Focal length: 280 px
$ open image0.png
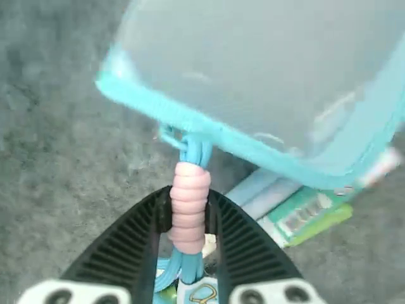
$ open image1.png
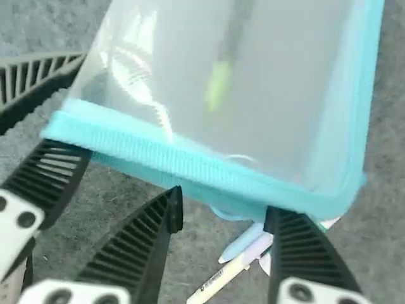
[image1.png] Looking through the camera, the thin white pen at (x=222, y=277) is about 24 centimeters away.
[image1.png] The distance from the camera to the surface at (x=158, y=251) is 9 centimeters.
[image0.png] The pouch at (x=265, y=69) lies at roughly 14 centimeters from the camera.
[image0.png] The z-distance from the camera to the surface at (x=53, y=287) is 7 centimeters.
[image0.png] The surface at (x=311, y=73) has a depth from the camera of 14 centimeters.
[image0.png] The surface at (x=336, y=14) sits 13 centimeters from the camera.
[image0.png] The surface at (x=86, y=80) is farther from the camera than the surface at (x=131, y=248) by 5 centimeters.
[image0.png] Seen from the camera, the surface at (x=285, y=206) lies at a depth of 15 centimeters.
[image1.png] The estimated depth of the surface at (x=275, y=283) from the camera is 8 centimeters.
